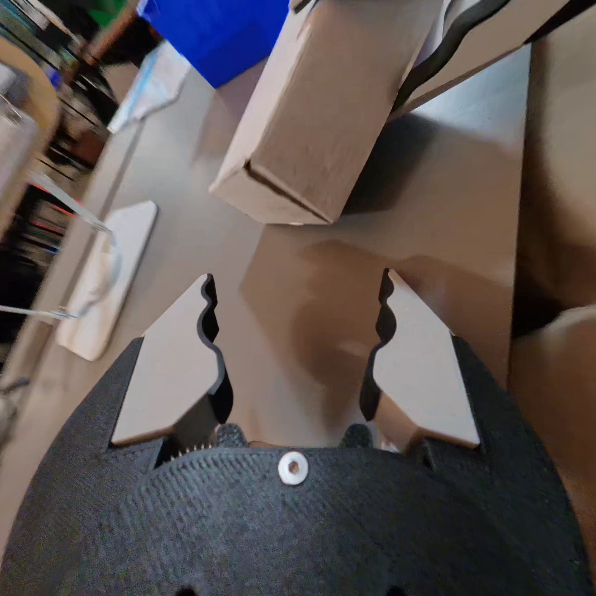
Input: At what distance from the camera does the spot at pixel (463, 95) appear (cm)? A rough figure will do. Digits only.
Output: 16
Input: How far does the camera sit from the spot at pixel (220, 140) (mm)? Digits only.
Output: 311
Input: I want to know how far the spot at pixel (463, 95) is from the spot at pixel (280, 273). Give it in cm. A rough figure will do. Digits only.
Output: 17
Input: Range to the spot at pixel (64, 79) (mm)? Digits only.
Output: 2939
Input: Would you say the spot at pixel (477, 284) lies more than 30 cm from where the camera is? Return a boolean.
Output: False
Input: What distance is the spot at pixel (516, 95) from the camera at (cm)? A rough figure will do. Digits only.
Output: 14
